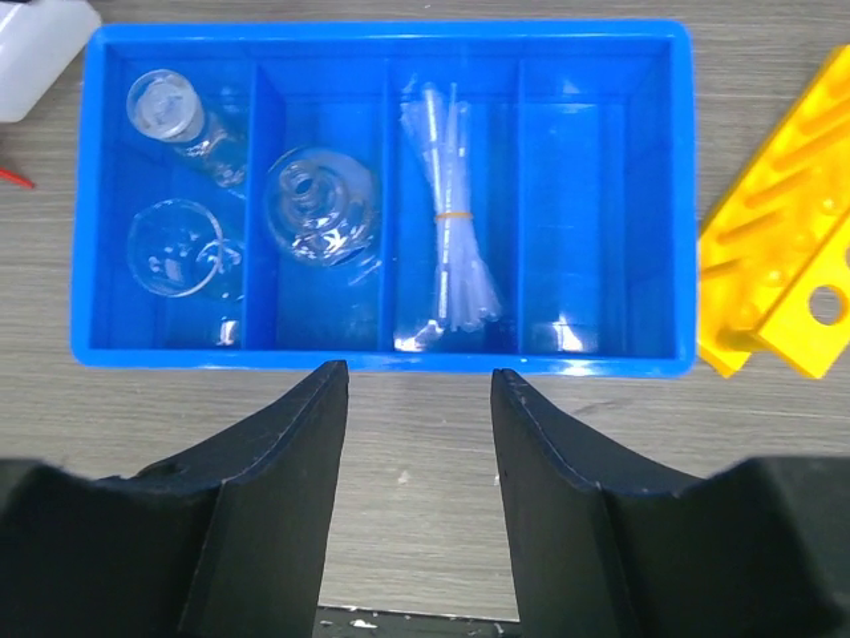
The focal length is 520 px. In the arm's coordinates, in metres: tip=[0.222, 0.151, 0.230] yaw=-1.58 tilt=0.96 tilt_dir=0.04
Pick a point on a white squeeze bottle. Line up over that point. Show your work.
White squeeze bottle: pixel (33, 47)
Going straight down, the gripper lands at: (439, 373)
Offset right in the picture ≈ -0.277 m
Offset up in the picture ≈ 0.216 m
Picture right, in the arm's axes = (cos(yaw), sin(yaw)) = (cos(-1.58), sin(-1.58)) = (-0.009, -1.000)
Picture up, in the arm's axes = (-sin(yaw), cos(yaw)) = (1.000, -0.009)
Move = offset right × picture right + offset up × picture up = -0.277 × (-0.009, -1.000) + 0.216 × (1.000, -0.009) = (0.218, 0.275) m
Target = tip + move = (0.222, 0.151) + (0.218, 0.275) = (0.440, 0.426) m
Length of the move = √(0.218² + 0.275²) = 0.351 m
Lined up already (within 0.02 m)? 0.351 ≥ 0.02, so no
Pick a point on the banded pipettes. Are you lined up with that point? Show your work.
Banded pipettes: pixel (445, 219)
Going straight down, the gripper lands at: (439, 373)
Offset right in the picture ≈ 0.001 m
Offset up in the picture ≈ 0.098 m
Picture right, in the arm's axes = (cos(yaw), sin(yaw)) = (cos(-1.58), sin(-1.58)) = (-0.009, -1.000)
Picture up, in the arm's axes = (-sin(yaw), cos(yaw)) = (1.000, -0.009)
Move = offset right × picture right + offset up × picture up = 0.001 × (-0.009, -1.000) + 0.098 × (1.000, -0.009) = (0.098, -0.002) m
Target = tip + move = (0.222, 0.151) + (0.098, -0.002) = (0.320, 0.149) m
Length of the move = √(0.098² + (-0.002)²) = 0.098 m
Lined up (within 0.02 m)? 0.098 ≥ 0.02, so no
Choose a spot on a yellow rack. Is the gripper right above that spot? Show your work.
Yellow rack: pixel (777, 286)
Going straight down, the gripper lands at: (439, 373)
Offset right in the picture ≈ 0.193 m
Offset up in the picture ≈ 0.050 m
Picture right, in the arm's axes = (cos(yaw), sin(yaw)) = (cos(-1.58), sin(-1.58)) = (-0.009, -1.000)
Picture up, in the arm's axes = (-sin(yaw), cos(yaw)) = (1.000, -0.009)
Move = offset right × picture right + offset up × picture up = 0.193 × (-0.009, -1.000) + 0.050 × (1.000, -0.009) = (0.048, -0.193) m
Target = tip + move = (0.222, 0.151) + (0.048, -0.193) = (0.270, -0.042) m
Length of the move = √(0.048² + (-0.193)²) = 0.199 m
Lined up (within 0.02 m)? 0.199 ≥ 0.02, so no
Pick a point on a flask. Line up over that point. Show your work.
Flask: pixel (319, 200)
Going straight down, the gripper lands at: (439, 373)
Offset right in the picture ≈ -0.068 m
Offset up in the picture ≈ 0.096 m
Picture right, in the arm's axes = (cos(yaw), sin(yaw)) = (cos(-1.58), sin(-1.58)) = (-0.009, -1.000)
Picture up, in the arm's axes = (-sin(yaw), cos(yaw)) = (1.000, -0.009)
Move = offset right × picture right + offset up × picture up = -0.068 × (-0.009, -1.000) + 0.096 × (1.000, -0.009) = (0.097, 0.067) m
Target = tip + move = (0.222, 0.151) + (0.097, 0.067) = (0.319, 0.218) m
Length of the move = √(0.097² + 0.067²) = 0.118 m
Lined up already (within 0.02 m)? 0.118 ≥ 0.02, so no
